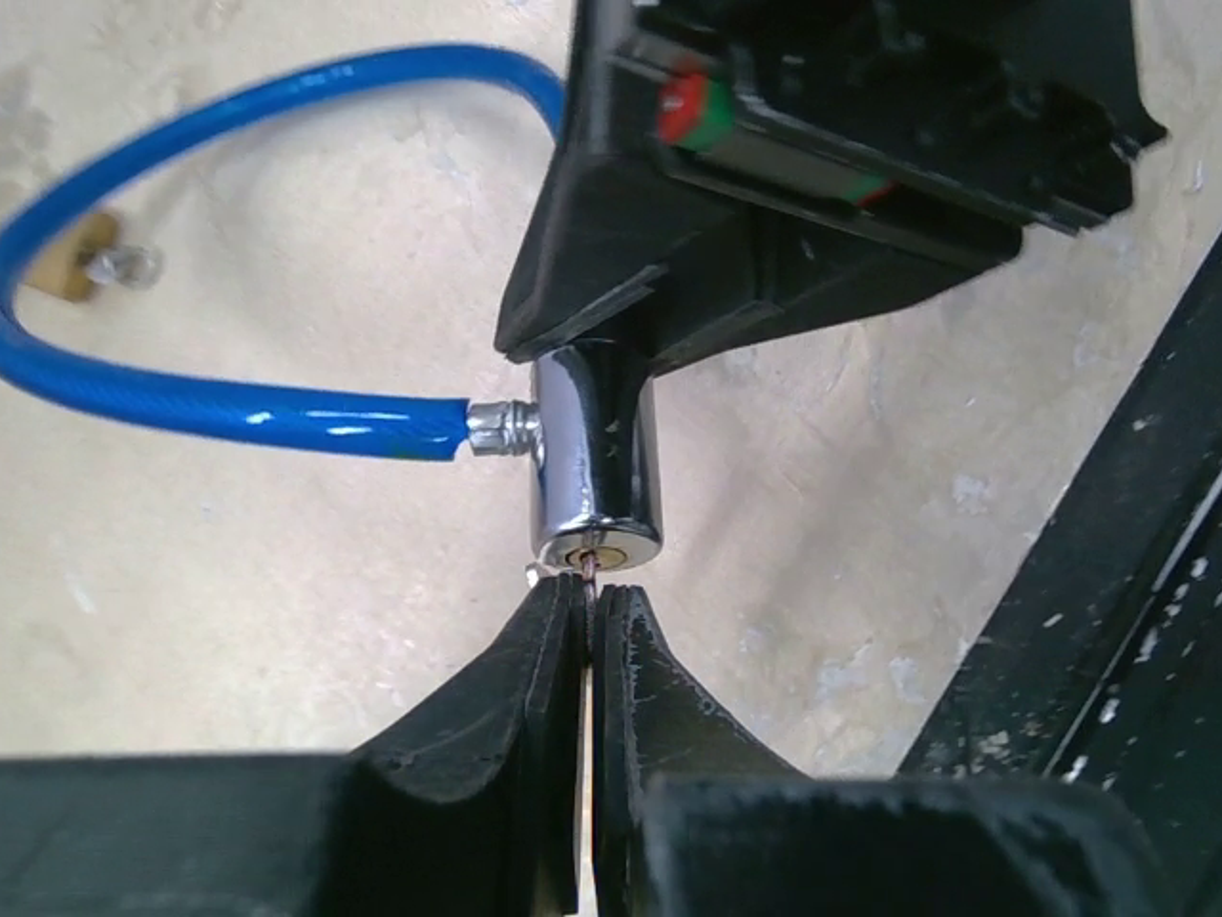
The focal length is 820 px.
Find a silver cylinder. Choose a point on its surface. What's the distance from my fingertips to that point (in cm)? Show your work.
Where the fingertips would meet: pixel (596, 600), depth ≈ 14.8 cm
Silver cylinder: pixel (596, 491), depth ≈ 14.9 cm
Forward = object depth - fingertip depth = 14.9 - 14.8 = 0.1 cm
Right of the fingertips ≈ 0.0 cm
Down from the fingertips ≈ -1.9 cm
Distance = √(forward² + right² + down²) = √(0.1² + 0.0² + (-1.9)²) = 1.9 cm
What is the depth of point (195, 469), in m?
0.294
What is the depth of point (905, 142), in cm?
9.5
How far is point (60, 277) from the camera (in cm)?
30.6
